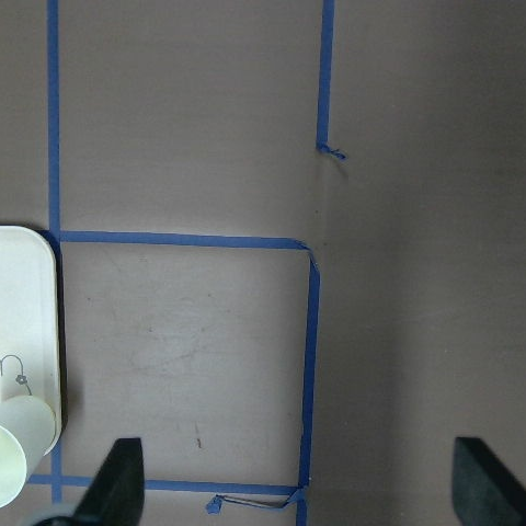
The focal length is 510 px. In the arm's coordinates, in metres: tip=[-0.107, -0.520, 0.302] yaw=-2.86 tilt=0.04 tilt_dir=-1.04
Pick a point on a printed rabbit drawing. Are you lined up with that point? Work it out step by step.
Printed rabbit drawing: at (3, 380)
Going straight down, the gripper lands at: (283, 303)
Offset right in the image ≈ -0.269 m
Offset up in the image ≈ -0.071 m
Image right, in the arm's axes = (cos(yaw), sin(yaw)) = (cos(-2.86), sin(-2.86)) = (-0.961, -0.278)
Image up, in the arm's axes = (-sin(yaw), cos(yaw)) = (0.278, -0.961)
Move = offset right · image right + offset up · image up = -0.269 · (-0.961, -0.278) + (-0.071) · (0.278, -0.961) = (0.239, 0.143) m
Goal = tip + move = (-0.107, -0.520) + (0.239, 0.143) = (0.132, -0.377) m
Distance to move = √(0.239² + 0.143²) = 0.279 m
Lined up (within 0.02 m)? 0.279 ≥ 0.02, so no
